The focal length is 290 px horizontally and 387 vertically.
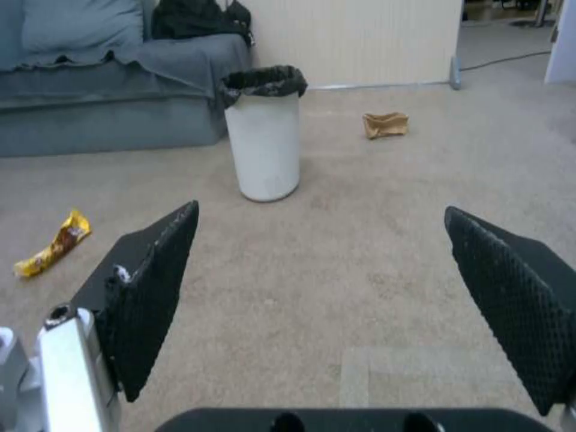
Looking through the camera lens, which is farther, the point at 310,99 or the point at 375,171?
the point at 310,99

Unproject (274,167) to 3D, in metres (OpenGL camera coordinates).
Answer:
(-0.038, 0.113, -0.851)

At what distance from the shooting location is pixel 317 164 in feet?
3.460

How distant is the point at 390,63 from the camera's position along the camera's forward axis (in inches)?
68.66

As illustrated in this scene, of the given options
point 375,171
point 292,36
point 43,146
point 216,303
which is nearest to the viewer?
point 216,303

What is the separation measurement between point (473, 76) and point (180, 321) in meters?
1.959

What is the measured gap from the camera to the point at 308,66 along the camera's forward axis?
71.62 inches

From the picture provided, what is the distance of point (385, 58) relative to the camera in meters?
1.738

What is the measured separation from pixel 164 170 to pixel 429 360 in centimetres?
102.1

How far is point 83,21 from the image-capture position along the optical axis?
1.493 m

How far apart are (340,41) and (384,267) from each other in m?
1.406

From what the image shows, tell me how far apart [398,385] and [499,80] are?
1.789 metres

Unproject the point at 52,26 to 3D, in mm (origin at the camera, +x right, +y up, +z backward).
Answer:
(-1224, 756, -1514)

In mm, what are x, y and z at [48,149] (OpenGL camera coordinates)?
(-1127, 252, -1369)

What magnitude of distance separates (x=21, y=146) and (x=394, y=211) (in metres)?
1.670

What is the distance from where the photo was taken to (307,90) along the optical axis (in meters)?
1.819

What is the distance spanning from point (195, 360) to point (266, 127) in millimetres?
476

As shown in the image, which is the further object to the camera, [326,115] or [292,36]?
[292,36]

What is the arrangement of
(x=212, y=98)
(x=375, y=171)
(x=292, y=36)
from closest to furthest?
(x=375, y=171), (x=212, y=98), (x=292, y=36)

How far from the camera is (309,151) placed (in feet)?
3.743

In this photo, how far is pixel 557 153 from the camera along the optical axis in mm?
964

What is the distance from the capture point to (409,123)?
1279 millimetres

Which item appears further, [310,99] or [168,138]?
[310,99]
